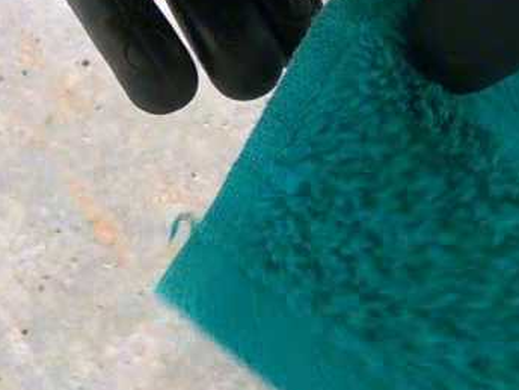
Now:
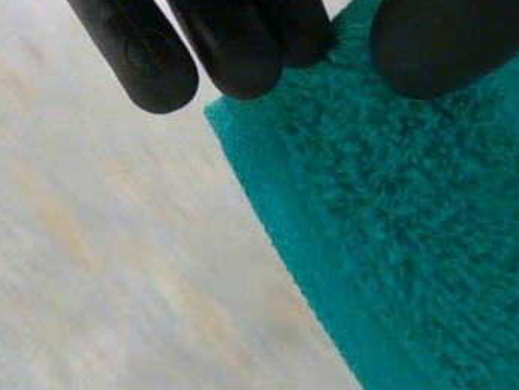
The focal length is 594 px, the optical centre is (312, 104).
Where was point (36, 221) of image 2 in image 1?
[95, 234]
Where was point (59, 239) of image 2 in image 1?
[115, 253]
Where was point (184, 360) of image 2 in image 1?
[224, 371]
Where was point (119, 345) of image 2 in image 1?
[166, 352]
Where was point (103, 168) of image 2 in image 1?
[159, 192]
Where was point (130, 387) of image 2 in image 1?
out of view
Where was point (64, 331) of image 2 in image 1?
[116, 336]
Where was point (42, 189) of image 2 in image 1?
[102, 205]
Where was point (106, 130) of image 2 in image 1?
[163, 157]
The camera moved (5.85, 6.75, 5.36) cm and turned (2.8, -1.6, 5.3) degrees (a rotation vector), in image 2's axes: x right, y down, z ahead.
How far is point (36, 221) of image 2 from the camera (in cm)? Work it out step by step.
Match in image 1: (95, 234)
Lens distortion: small
Corrected for the turn = (95, 234) rotated by (-2.8, 1.6, -5.3) degrees = (125, 282)
Disparity in x = 125 - 36 = 89 px
Pixels from centre = 125 - 312 = -187 px
Depth = (focal length · move right - pixels from centre · move ahead) / disparity = (594 · 5.85 - (-187) · 5.36) / 89 = (3474.9 - (-1002.32)) / 89 = 4477.22 / 89 = 50.3 cm
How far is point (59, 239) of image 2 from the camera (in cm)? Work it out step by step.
Match in image 1: (115, 253)
Lens distortion: small
Corrected for the turn = (115, 253) rotated by (-2.8, 1.6, -5.3) degrees = (147, 300)
Disparity in x = 147 - 59 = 88 px
Pixels from centre = 147 - 312 = -165 px
Depth = (focal length · move right - pixels from centre · move ahead) / disparity = (594 · 5.85 - (-165) · 5.36) / 88 = (3474.9 - (-884.4)) / 88 = 4359.3 / 88 = 49.5 cm
